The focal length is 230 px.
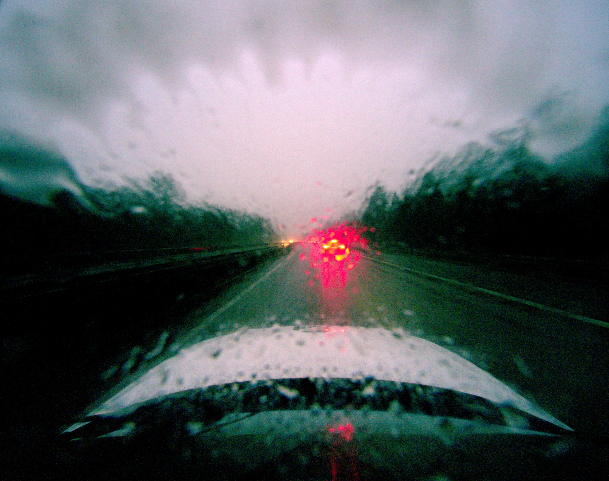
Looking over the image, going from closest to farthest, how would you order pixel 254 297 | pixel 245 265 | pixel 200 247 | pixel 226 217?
1. pixel 254 297
2. pixel 200 247
3. pixel 226 217
4. pixel 245 265

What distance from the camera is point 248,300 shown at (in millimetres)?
6156

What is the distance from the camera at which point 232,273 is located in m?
9.94

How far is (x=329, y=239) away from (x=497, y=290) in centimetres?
1239

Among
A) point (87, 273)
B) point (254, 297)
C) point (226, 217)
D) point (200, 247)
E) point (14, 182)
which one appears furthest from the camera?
point (14, 182)

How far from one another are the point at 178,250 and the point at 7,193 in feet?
88.6

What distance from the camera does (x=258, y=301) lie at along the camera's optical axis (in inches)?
241

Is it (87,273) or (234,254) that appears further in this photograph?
(234,254)

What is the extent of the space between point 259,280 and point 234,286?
114 centimetres

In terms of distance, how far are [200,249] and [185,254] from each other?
3.28ft

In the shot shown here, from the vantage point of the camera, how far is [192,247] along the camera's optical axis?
7930 millimetres

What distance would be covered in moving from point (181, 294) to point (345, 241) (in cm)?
1368

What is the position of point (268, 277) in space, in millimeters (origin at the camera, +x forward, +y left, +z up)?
(10375, 1828, -1708)

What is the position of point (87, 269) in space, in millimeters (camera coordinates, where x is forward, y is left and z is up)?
(4153, 4036, -551)

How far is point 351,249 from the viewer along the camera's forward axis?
17897 mm

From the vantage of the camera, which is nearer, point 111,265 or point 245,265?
point 111,265

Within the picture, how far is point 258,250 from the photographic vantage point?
18.3 m

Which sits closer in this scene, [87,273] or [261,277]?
[87,273]

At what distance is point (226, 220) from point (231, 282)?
379 cm

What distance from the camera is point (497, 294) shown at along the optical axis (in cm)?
643

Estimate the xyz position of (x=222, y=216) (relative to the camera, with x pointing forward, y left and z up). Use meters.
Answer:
(11.30, 4.27, 1.09)

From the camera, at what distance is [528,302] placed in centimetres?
553

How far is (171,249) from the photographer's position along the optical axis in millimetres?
6637
